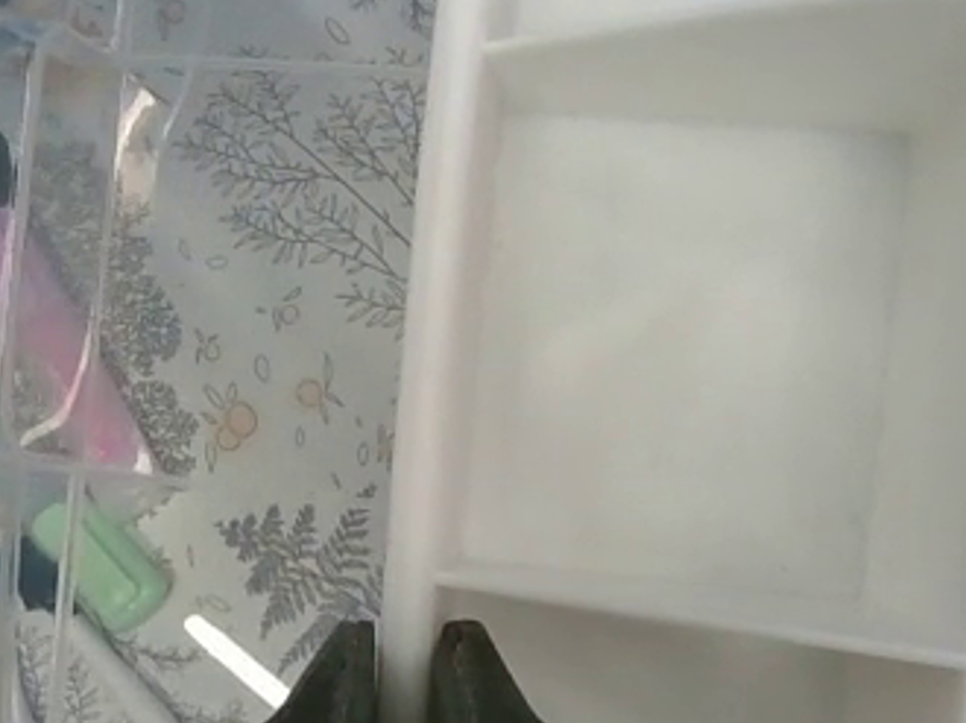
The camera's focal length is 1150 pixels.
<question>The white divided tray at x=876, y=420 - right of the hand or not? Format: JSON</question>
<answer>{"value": true}</answer>
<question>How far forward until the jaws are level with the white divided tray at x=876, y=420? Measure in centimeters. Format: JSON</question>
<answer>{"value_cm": 2.7}</answer>
